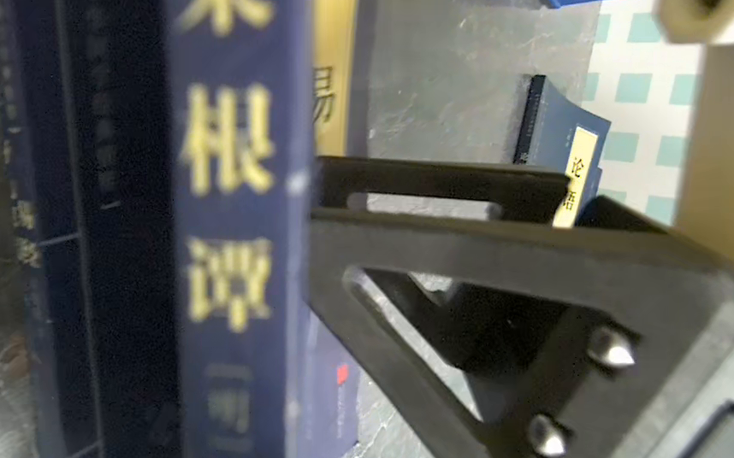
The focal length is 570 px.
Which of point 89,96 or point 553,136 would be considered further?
point 553,136

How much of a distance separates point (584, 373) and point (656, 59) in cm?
65.5

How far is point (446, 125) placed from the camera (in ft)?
1.175

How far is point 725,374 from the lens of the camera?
0.390 feet

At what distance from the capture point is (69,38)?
0.102m

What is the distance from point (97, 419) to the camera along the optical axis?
12.2 centimetres

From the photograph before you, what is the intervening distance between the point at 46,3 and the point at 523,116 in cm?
43.9

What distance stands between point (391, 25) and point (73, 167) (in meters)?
0.199

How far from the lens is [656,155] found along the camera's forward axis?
700mm

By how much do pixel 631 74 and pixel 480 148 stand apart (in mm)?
370

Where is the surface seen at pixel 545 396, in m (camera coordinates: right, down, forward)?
(0.036, 0.034, 0.134)

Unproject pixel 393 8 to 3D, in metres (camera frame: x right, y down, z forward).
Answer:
(0.009, -0.095, 0.278)

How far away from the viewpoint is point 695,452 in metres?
0.124

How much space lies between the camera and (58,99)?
0.102m

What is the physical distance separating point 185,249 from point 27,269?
0.273ft

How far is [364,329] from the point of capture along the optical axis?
0.136 m

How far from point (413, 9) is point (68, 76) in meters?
0.219

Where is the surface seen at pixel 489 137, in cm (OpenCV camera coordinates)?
(7.9, -5.9, 43.3)

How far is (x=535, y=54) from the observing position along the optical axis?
0.494m
